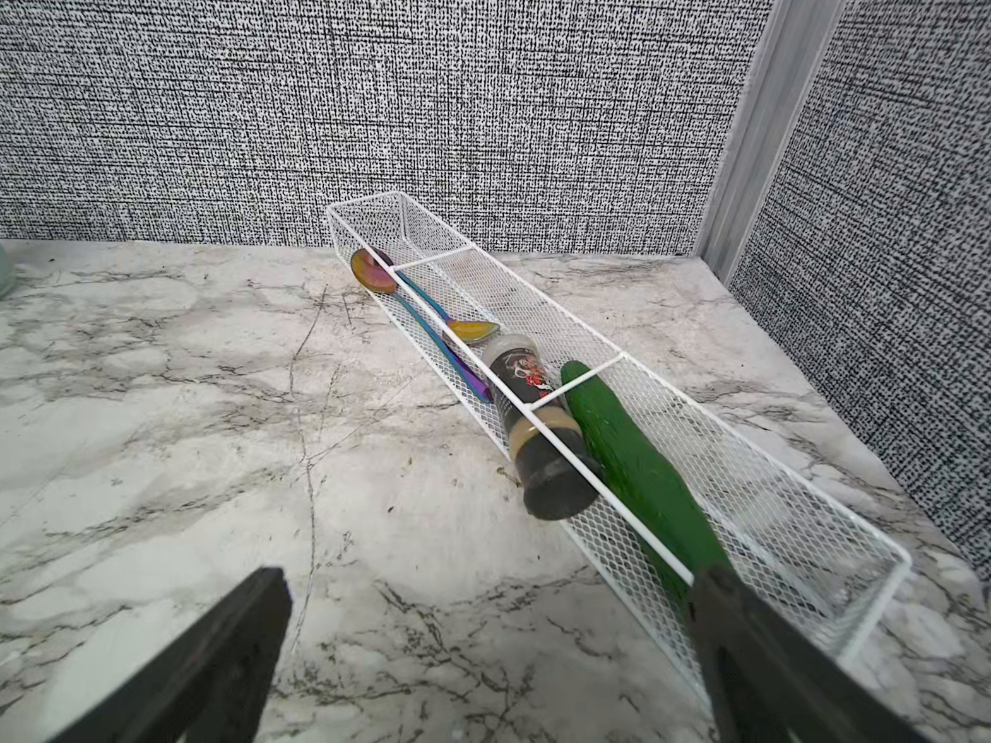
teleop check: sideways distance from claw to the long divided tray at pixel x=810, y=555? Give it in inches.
Right 6.1in.

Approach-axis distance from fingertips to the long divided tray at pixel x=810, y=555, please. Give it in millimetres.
Around 83mm.

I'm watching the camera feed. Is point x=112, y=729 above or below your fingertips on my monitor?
Below.

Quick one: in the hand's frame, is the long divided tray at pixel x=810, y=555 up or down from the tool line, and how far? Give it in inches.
Down 3.4in.

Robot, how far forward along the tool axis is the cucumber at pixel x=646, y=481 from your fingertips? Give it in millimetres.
Around 97mm.

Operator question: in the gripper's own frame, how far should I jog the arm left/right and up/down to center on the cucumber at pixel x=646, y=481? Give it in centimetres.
Right 7.5cm and down 5.6cm.

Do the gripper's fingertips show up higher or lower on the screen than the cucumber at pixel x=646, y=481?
Lower.

